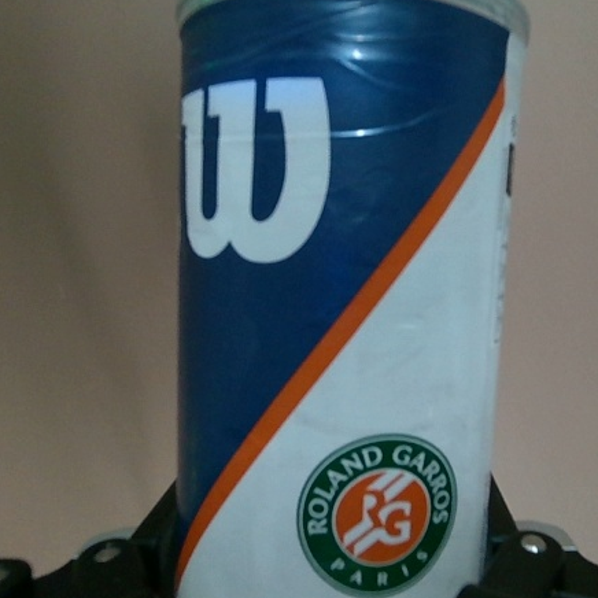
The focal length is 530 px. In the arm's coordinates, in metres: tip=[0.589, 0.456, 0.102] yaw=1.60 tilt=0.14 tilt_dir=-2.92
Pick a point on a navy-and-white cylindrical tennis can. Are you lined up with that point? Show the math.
Navy-and-white cylindrical tennis can: pixel (342, 291)
Where the gripper would land: (335, 484)
Error right in the picture ≈ 0.009 m
Error up in the picture ≈ 0.058 m
Picture right, in the arm's axes = (cos(yaw), sin(yaw)) = (cos(1.60), sin(1.60)) = (-0.029, 1.000)
Picture up, in the arm's axes = (-sin(yaw), cos(yaw)) = (-1.000, -0.029)
Move = error right × picture right + error up × picture up = 0.009 × (-0.029, 1.000) + 0.058 × (-1.000, -0.029) = (-0.058, 0.007) m
New position = tip + move = (0.589, 0.456) + (-0.058, 0.007) = (0.531, 0.463) m
Length of the move = √((-0.058)² + 0.007²) = 0.058 m
Lined up (within 0.02 m)? 0.058 ≥ 0.02, so no
